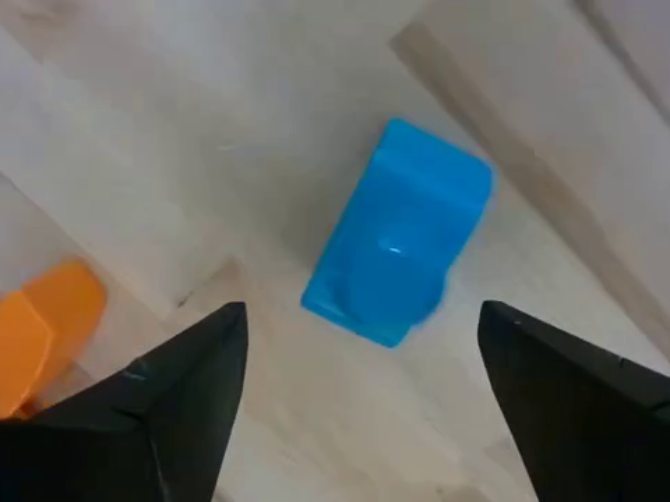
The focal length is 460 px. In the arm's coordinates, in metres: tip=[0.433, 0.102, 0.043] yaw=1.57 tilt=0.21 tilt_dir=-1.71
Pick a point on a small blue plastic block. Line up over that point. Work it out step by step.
Small blue plastic block: at (392, 230)
Going straight down, the gripper lands at: (382, 299)
Offset right in the image ≈ 0.002 m
Offset up in the image ≈ 0.019 m
Image right, in the arm's axes = (cos(yaw), sin(yaw)) = (cos(1.57), sin(1.57)) = (0.001, 1.000)
Image up, in the arm's axes = (-sin(yaw), cos(yaw)) = (-1.000, 0.001)
Move = offset right · image right + offset up · image up = 0.002 · (0.001, 1.000) + 0.019 · (-1.000, 0.001) = (-0.019, 0.002) m
Goal = tip + move = (0.433, 0.102) + (-0.019, 0.002) = (0.414, 0.104) m
Length of the move = √((-0.019)² + 0.002²) = 0.019 m
Lined up before moving (within 0.02 m)? 0.019 < 0.02, so yes
